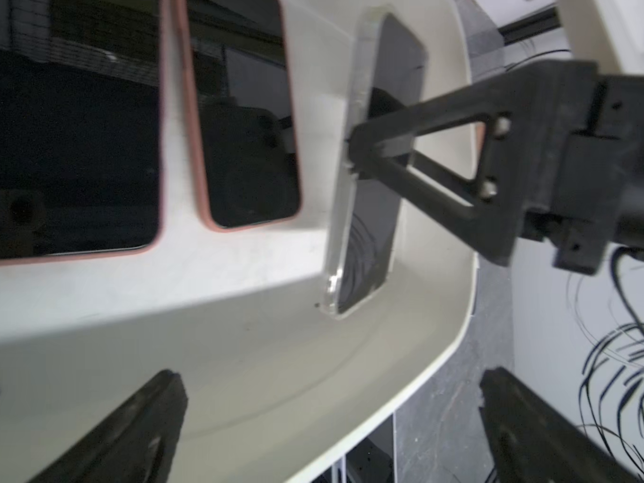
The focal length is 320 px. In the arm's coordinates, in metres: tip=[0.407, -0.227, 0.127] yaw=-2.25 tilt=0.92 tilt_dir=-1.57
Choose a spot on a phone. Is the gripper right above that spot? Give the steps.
Phone: at (227, 8)
Spot straight below the gripper: (182, 308)
Error right in the image ≈ 0.020 m
Error up in the image ≈ 0.165 m
Image right, in the arm's axes = (cos(yaw), sin(yaw)) = (cos(-2.25), sin(-2.25)) = (-0.628, -0.778)
Image up, in the arm's axes = (-sin(yaw), cos(yaw)) = (0.778, -0.628)
Move = error right · image right + error up · image up = 0.020 · (-0.628, -0.778) + 0.165 · (0.778, -0.628) = (0.116, -0.119) m
Target = tip + move = (0.407, -0.227) + (0.116, -0.119) = (0.523, -0.346) m
Distance to move = √(0.116² + (-0.119)²) = 0.166 m
Lined up (within 0.02 m)? 0.166 ≥ 0.02, so no
